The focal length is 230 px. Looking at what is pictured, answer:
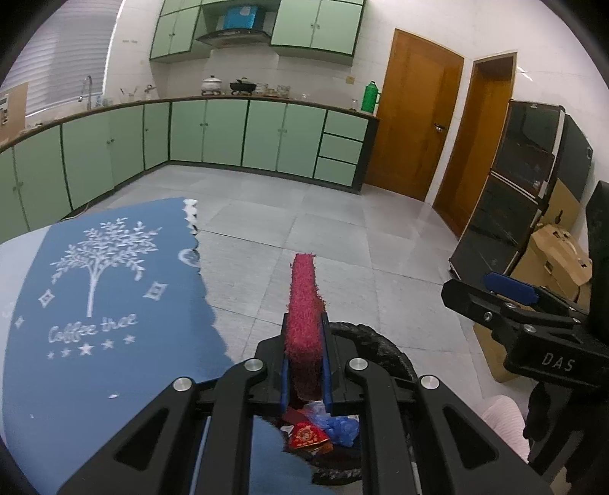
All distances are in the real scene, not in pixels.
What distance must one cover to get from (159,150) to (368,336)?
2.57 metres

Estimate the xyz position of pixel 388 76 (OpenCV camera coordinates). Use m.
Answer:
(0.901, -1.964, 1.805)

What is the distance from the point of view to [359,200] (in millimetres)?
2040

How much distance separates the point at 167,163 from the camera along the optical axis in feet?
7.10

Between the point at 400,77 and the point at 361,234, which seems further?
the point at 400,77

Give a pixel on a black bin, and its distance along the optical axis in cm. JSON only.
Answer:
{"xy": [381, 345], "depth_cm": 47.1}

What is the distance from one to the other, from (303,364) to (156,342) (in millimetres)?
168

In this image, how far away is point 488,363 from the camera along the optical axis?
752mm

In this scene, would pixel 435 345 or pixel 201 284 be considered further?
pixel 435 345

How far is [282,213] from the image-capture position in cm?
154.4

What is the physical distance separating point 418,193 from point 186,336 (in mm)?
2910

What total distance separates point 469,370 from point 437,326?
278 millimetres

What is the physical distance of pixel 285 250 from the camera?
1.21m

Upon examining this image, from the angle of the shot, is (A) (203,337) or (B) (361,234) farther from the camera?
(B) (361,234)

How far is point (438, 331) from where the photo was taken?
0.91 meters

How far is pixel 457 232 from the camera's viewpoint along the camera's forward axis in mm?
1926

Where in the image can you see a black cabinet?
[510,198]

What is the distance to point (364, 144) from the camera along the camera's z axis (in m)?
1.85

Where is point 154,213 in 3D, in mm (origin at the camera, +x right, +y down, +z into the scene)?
(-273, -83, 355)
